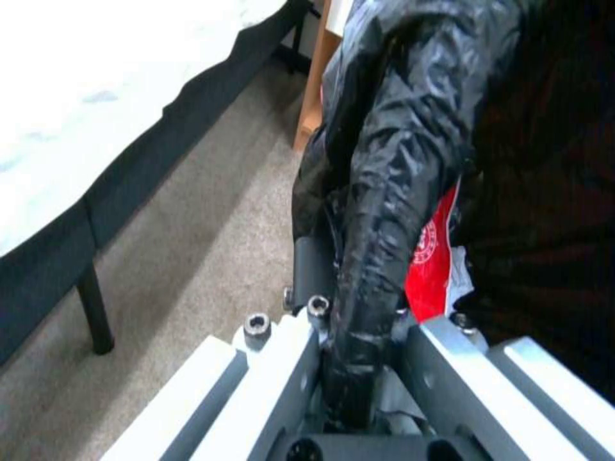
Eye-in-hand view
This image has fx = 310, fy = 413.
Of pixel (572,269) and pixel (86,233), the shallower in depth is pixel (572,269).
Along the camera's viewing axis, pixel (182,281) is 60 centimeters out.
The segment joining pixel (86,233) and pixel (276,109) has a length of 76 centimeters.
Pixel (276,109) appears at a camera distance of 102 centimeters.
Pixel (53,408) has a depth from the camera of 44 centimeters.
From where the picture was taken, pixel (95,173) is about 24 centimeters away.
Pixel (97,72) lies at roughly 20 centimeters from the camera.
